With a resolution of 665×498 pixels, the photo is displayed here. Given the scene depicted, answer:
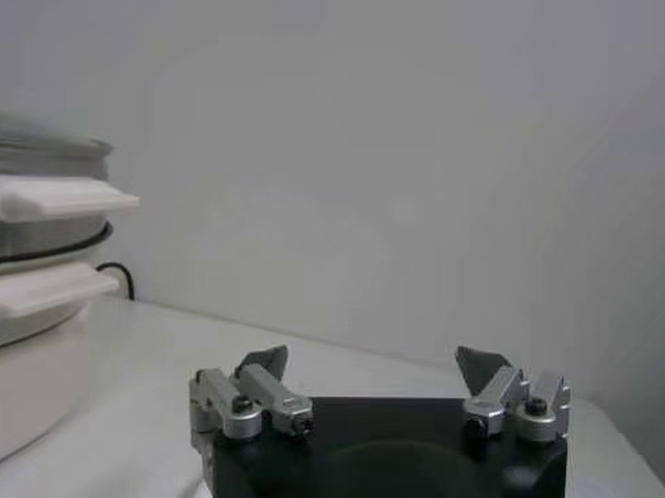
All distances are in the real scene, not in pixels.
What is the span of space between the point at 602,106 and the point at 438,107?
18.1cm

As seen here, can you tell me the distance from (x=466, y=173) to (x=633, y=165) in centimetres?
18.4

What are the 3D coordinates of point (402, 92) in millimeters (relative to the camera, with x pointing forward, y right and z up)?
(524, 84, 186)

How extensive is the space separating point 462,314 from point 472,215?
0.412 ft

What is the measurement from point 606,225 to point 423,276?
0.724 ft

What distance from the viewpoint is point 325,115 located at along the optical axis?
0.55 m

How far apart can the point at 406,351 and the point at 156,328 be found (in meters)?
0.32

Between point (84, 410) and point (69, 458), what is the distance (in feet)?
0.20

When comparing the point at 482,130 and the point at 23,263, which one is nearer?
the point at 23,263

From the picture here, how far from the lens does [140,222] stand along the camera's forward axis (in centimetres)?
62.6

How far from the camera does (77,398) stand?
0.37 meters

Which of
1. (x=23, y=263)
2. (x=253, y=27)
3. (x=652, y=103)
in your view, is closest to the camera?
(x=23, y=263)

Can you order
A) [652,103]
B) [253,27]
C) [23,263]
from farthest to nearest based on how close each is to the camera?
1. [253,27]
2. [652,103]
3. [23,263]

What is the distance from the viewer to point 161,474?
0.33 metres

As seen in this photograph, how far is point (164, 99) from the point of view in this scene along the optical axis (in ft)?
1.95

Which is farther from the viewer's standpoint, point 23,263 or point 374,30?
point 374,30

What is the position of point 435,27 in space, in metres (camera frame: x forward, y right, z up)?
(0.505, 0.119, 0.255)

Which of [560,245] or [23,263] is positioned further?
[560,245]

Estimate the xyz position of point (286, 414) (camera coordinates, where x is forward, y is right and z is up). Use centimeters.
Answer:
(14.2, -1.5, -5.3)

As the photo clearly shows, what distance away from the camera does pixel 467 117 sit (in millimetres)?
513

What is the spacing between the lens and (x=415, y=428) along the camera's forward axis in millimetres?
148

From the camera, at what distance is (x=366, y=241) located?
564 millimetres

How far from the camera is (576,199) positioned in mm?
502
